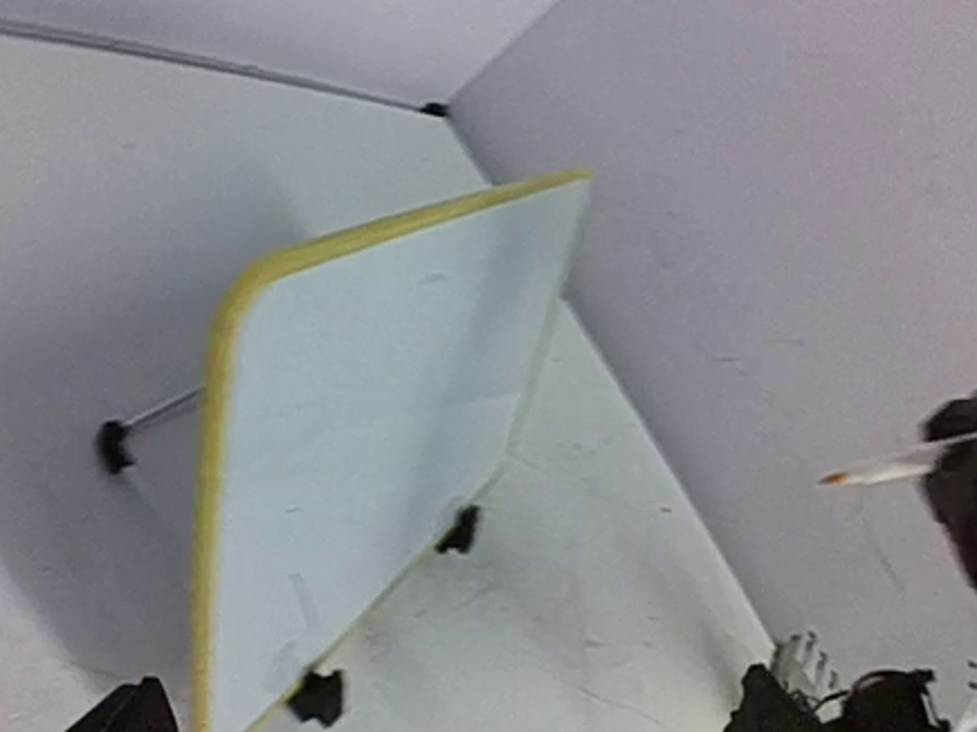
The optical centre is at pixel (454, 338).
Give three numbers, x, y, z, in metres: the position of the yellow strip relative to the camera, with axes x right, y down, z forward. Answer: [-0.026, -0.029, 0.218]
